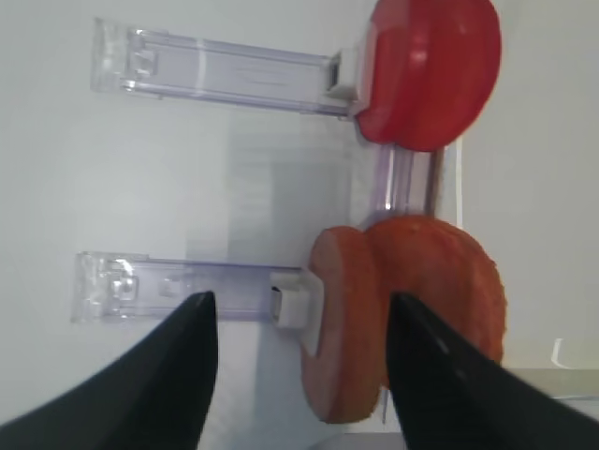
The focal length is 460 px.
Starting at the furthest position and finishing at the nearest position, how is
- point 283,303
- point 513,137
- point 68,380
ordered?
point 513,137 → point 68,380 → point 283,303

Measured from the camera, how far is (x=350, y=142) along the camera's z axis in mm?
283

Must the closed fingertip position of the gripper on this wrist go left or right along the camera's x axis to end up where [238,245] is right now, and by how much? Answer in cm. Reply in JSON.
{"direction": "left", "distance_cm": 3.8}

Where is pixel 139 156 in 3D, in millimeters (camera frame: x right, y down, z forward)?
(-91, -27, 260)

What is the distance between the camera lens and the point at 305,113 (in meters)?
0.28

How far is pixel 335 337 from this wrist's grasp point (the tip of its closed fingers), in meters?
0.09

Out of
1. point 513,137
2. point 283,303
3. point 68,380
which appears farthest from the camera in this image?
point 513,137

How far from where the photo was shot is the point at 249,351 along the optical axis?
10.89 inches

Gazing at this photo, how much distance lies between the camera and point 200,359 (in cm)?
9.6

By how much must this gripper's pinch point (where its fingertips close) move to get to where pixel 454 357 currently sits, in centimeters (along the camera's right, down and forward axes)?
(2.8, 0.1, -3.5)

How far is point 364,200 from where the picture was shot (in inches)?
11.27

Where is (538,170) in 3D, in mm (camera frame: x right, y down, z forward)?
(158, -22, 307)

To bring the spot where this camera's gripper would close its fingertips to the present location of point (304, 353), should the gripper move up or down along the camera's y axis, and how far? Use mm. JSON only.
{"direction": "down", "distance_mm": 53}

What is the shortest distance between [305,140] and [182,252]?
0.10 m

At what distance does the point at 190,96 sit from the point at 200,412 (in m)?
0.20

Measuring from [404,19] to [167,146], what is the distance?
14.4 centimetres

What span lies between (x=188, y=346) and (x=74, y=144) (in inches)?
8.06

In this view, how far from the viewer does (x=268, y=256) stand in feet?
0.90

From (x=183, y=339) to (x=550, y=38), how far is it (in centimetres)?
31.5

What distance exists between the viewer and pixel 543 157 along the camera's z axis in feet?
1.01

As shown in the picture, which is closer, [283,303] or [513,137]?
[283,303]

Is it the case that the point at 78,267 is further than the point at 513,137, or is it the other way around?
the point at 513,137

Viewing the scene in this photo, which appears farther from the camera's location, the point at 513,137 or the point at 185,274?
the point at 513,137

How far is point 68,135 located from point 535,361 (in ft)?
1.08

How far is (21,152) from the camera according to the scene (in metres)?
0.25

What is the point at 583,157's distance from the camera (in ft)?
1.02

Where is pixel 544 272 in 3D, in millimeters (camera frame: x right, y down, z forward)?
(165, 46, 313)
